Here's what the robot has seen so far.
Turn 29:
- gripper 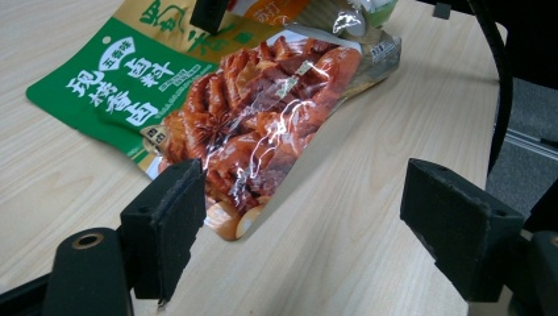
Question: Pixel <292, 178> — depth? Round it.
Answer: 20 cm

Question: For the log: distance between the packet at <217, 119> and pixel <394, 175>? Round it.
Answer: 13 cm

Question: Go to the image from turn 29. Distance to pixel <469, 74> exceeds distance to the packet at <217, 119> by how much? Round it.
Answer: 9 cm

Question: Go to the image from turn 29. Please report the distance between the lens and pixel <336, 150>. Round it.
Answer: 22 cm

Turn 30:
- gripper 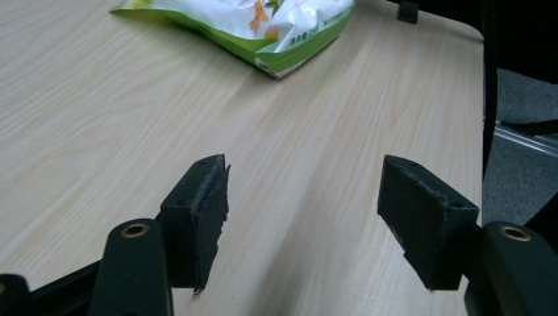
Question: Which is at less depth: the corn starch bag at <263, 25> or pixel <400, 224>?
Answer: pixel <400, 224>

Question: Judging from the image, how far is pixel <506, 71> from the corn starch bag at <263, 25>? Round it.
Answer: 157 cm

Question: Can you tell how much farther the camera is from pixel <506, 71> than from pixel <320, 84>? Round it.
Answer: 109 cm

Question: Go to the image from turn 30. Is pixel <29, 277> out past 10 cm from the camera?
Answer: yes

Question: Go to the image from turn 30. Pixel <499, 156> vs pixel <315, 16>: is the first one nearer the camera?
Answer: no

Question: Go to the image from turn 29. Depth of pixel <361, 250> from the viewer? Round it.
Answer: 17 cm

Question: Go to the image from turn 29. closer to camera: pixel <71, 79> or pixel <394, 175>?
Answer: pixel <394, 175>

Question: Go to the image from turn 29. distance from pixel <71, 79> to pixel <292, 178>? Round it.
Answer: 21 cm

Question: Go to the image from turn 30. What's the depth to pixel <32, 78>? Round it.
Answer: 21 cm

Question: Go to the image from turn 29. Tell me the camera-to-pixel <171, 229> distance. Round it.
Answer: 7 cm

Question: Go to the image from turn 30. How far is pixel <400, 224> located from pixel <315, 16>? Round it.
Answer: 18 cm

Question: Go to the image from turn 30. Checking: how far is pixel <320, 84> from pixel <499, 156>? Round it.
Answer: 110 cm

